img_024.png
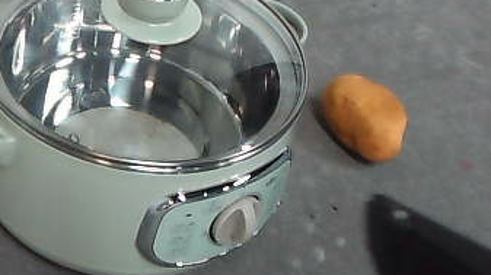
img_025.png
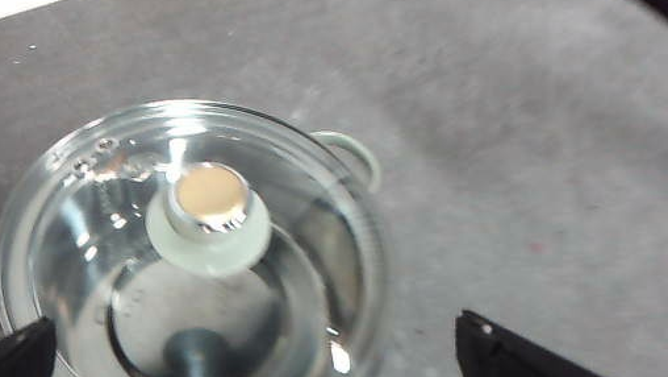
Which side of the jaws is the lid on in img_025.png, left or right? Left.
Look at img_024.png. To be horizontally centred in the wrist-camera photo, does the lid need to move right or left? Right.
